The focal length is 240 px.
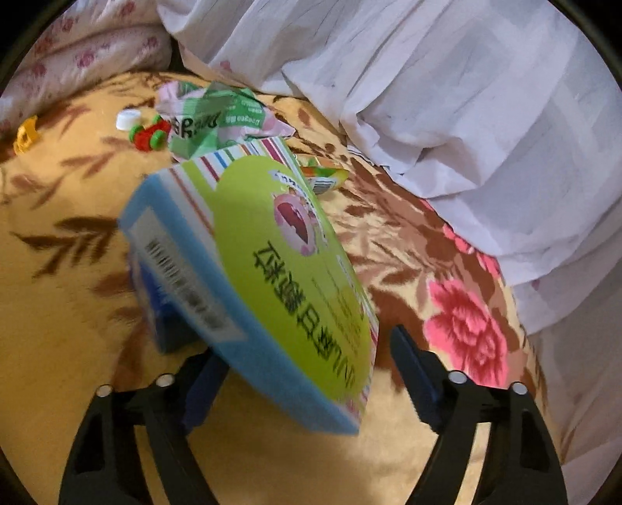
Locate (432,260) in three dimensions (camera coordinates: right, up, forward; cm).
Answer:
(16.0, 1.2, 29.4)

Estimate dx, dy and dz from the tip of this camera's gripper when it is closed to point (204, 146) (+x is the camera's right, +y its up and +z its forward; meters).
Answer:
(-0.080, 0.125, 0.014)

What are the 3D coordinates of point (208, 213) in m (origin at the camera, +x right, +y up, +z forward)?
(-0.030, 0.016, 0.062)

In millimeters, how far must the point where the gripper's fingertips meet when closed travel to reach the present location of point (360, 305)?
31

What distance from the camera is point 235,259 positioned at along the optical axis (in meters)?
0.067

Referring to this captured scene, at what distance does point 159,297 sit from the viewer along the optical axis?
81mm

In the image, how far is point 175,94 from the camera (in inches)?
4.37

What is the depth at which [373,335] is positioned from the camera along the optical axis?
0.484 feet

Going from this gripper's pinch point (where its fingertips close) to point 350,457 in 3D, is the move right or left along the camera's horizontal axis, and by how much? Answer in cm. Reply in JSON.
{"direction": "right", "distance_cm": 2.1}

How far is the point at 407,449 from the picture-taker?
0.417ft

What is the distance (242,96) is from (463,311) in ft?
1.166

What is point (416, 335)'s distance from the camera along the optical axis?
0.202m

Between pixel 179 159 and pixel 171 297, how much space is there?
0.405 feet

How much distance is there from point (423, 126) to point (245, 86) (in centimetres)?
35.6

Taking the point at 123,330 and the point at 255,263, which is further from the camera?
the point at 123,330

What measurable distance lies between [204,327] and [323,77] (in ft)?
1.412

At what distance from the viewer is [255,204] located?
7.9cm

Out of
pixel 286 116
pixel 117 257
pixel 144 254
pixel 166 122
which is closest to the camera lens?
pixel 144 254

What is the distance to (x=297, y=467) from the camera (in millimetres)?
96

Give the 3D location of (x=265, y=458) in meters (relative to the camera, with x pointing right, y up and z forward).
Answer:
(-0.024, -0.097, 0.093)

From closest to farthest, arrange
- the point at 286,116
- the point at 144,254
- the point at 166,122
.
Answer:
the point at 144,254, the point at 166,122, the point at 286,116

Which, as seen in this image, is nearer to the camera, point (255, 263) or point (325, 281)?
point (255, 263)

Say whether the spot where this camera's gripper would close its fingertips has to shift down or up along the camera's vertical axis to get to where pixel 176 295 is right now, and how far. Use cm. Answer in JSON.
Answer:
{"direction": "up", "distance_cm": 2.8}

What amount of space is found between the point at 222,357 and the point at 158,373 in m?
0.051

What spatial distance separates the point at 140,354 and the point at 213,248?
0.089 meters

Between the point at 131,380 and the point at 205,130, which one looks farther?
the point at 205,130

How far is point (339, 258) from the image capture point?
0.414 feet
